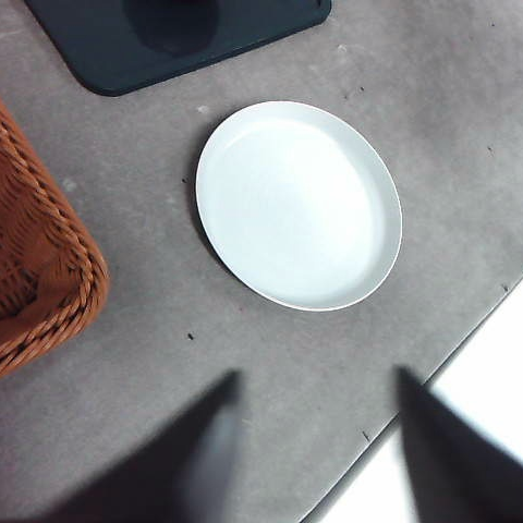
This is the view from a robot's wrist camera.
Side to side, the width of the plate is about 188 millimeters.
